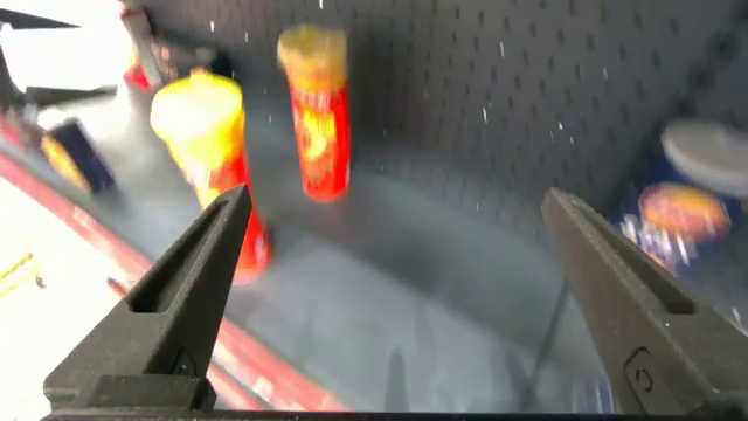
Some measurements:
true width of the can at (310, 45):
66 mm
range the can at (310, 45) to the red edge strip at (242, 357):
339 mm
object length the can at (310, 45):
225 mm
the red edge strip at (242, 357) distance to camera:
400 mm
